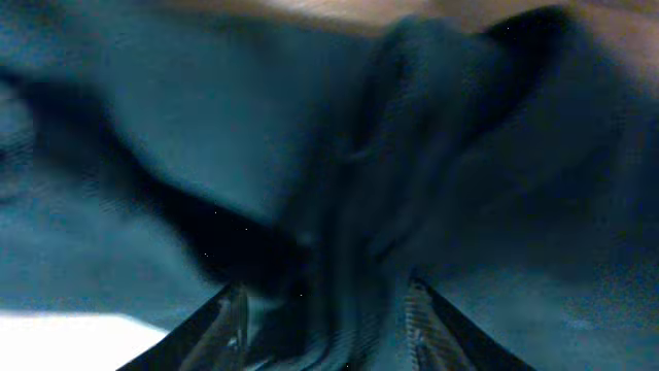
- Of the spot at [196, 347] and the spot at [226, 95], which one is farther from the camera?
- The spot at [226, 95], I'd say.
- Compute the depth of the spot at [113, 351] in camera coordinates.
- Estimated at 16 cm.
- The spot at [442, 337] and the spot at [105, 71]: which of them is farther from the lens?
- The spot at [105, 71], it's more distant.
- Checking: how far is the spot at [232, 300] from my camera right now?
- Roughly 8 cm from the viewpoint.
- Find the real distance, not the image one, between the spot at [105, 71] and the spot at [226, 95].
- They're about 4 cm apart.
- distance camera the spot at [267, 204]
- The depth is 12 cm.
